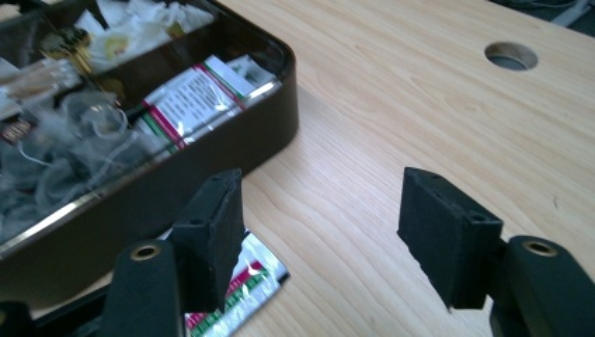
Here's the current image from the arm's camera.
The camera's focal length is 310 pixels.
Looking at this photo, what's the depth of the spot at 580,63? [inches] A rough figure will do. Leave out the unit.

12

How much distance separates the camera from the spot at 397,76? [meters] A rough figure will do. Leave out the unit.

0.30

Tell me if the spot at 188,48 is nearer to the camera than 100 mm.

no

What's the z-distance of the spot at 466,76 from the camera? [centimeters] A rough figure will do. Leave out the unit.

30

